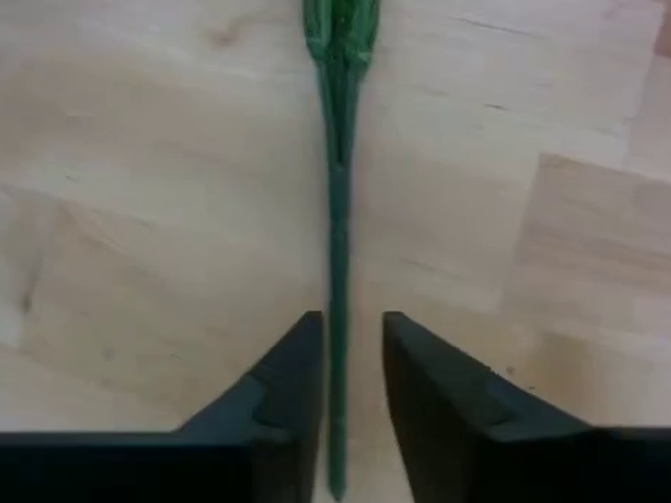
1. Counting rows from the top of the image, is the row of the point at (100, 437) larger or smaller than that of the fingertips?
The row number is larger for the point at (100, 437).
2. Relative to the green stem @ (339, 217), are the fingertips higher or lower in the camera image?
The fingertips are lower in the camera image.
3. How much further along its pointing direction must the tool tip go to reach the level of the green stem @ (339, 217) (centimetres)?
Estimated 2.3 centimetres.
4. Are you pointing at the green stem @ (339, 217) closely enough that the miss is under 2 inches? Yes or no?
Yes.
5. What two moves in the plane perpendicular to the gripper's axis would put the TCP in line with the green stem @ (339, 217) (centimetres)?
Move the gripper 0.5 centimetres to the left and 2.2 centimetres up.
